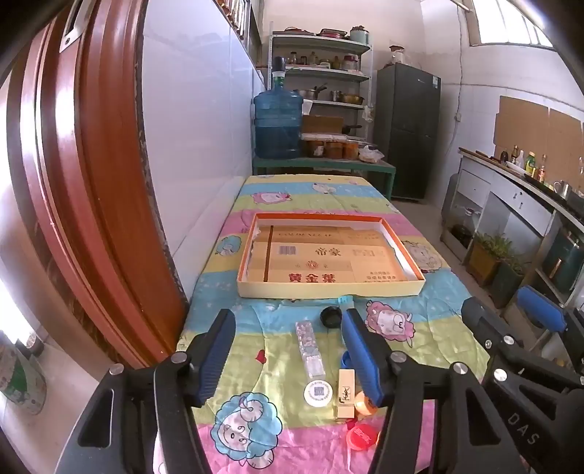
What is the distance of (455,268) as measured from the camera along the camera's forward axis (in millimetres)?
1204

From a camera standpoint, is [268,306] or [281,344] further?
[268,306]

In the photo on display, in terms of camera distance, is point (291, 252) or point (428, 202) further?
point (428, 202)

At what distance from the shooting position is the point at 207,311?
303 millimetres

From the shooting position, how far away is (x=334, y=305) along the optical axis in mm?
321

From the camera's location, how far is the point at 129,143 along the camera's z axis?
0.162 metres

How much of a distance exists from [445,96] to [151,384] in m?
2.810

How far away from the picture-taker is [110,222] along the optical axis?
15.7cm

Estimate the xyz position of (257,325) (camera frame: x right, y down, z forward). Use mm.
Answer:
(-43, 95, 288)

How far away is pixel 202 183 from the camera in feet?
1.271

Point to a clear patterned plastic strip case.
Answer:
(309,346)

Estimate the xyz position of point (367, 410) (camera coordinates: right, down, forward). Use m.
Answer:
(0.078, 0.155, 0.173)

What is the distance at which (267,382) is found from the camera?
22.2 centimetres

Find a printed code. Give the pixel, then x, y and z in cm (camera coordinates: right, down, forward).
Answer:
(318, 393), at (3.2, 14.7, 20.3)

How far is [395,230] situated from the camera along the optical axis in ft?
1.694

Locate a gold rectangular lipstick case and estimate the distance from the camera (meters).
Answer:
(345, 394), 0.195 meters

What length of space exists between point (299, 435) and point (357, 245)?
358mm

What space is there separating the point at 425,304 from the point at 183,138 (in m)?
0.470

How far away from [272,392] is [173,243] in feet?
0.757

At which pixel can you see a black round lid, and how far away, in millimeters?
[330,316], 291 millimeters
